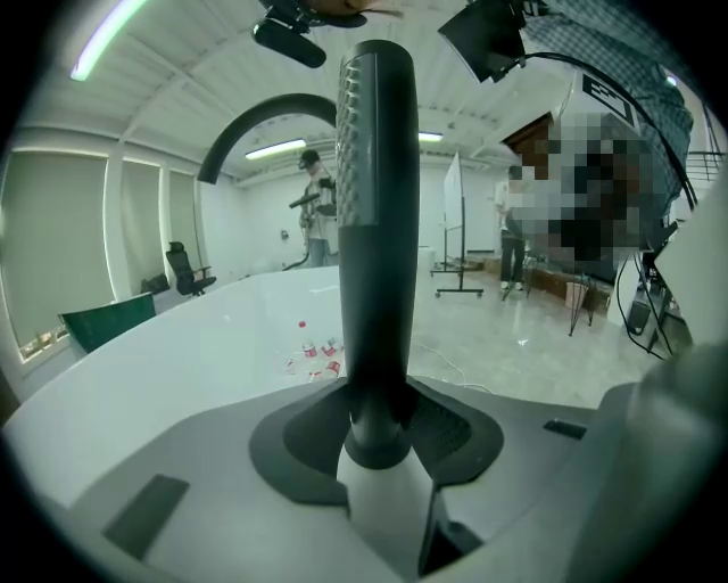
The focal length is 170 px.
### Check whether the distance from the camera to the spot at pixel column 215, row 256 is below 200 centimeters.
No.

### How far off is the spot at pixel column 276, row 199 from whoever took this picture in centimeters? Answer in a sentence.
The spot at pixel column 276, row 199 sits about 382 centimeters away.

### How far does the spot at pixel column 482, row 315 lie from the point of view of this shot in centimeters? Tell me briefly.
150 centimeters.

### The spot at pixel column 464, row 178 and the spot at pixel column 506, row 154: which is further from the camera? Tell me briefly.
Farther: the spot at pixel column 464, row 178

